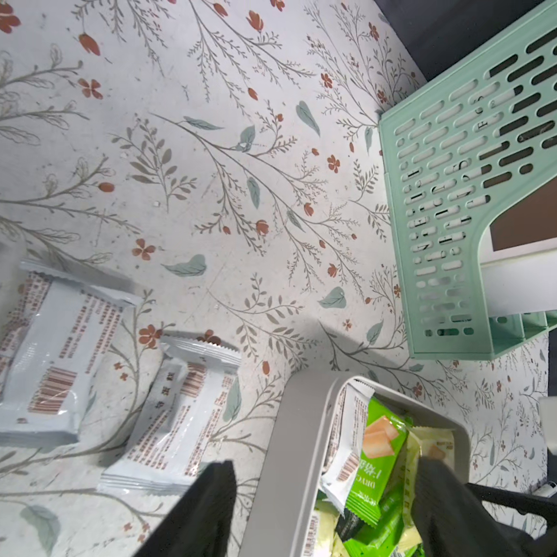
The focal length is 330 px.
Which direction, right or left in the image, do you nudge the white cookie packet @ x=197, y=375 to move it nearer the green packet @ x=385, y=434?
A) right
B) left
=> A
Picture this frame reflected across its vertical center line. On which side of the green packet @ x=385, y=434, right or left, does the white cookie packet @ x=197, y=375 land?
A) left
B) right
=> B
